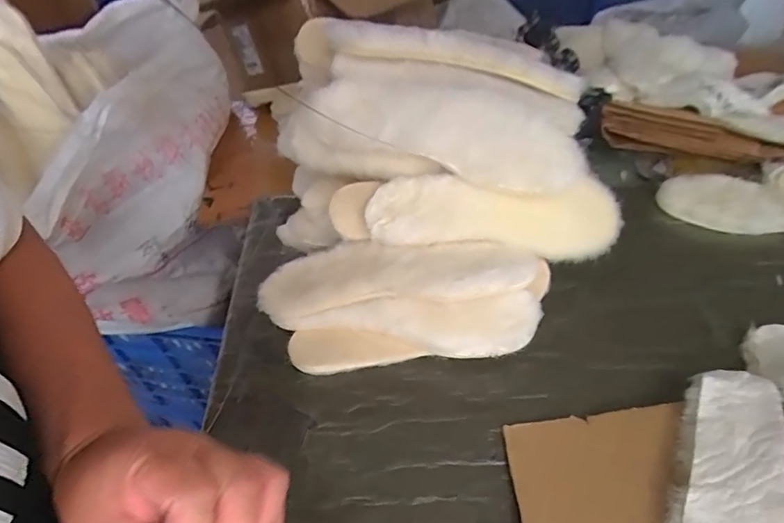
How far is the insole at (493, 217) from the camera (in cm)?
49.1
